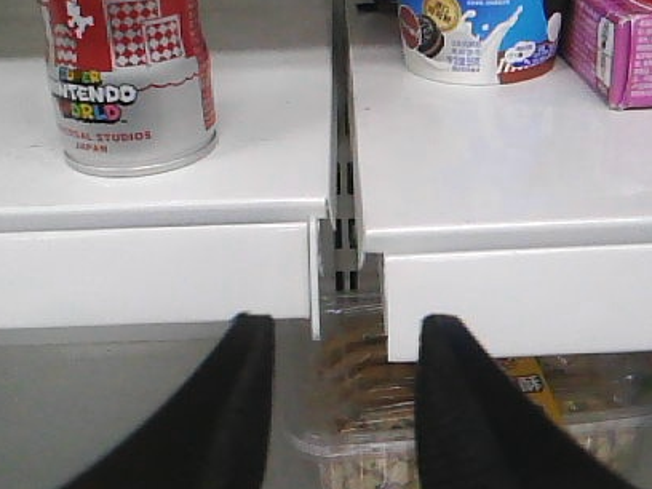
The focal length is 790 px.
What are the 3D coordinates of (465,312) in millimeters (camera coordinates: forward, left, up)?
(212, -37, -18)

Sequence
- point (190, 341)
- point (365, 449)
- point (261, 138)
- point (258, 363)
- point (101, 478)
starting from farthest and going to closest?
point (190, 341)
point (365, 449)
point (261, 138)
point (258, 363)
point (101, 478)

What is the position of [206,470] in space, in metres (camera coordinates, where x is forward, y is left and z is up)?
(0.078, 0.011, -0.021)

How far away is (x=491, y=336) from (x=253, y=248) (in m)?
0.07

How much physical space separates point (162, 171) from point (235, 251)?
4.5 centimetres

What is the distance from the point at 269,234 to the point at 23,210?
2.94 inches

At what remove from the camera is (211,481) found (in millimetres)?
76

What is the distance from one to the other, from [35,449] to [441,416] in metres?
0.55

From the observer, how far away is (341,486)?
49.1cm

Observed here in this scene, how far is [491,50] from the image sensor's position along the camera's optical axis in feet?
1.03

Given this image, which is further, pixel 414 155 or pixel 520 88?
pixel 520 88

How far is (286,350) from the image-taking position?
529 mm

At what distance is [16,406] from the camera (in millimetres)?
626

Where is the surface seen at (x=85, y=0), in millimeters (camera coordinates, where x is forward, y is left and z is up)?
(229, 71, 72)

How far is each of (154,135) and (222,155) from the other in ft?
0.09

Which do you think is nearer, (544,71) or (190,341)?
(544,71)

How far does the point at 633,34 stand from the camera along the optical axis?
0.892 ft

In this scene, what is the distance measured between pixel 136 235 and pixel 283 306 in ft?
0.16

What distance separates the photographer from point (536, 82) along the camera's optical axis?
0.32 metres

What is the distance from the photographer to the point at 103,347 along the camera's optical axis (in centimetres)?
68.5

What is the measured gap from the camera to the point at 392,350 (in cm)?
21.3

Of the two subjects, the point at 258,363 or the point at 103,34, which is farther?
the point at 103,34

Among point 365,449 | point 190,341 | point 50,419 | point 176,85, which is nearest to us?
point 176,85
